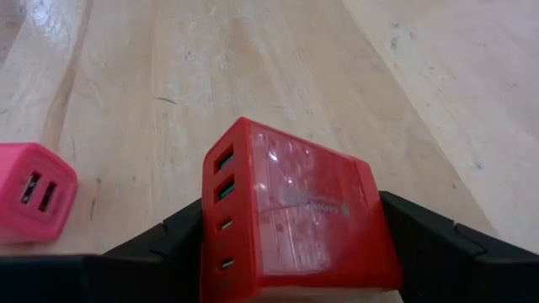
If a scanner read the photo column by column starting from the left, which would it reach first: the pink block at 29,198 or the red block at 295,211?
(A) the pink block (B) the red block
(A)

If the red block at 295,211 were nudged slightly to the left from the camera's view, would the red block at 295,211 and the pink block at 29,198 end up closer together or further apart?
(A) closer together (B) further apart
(A)

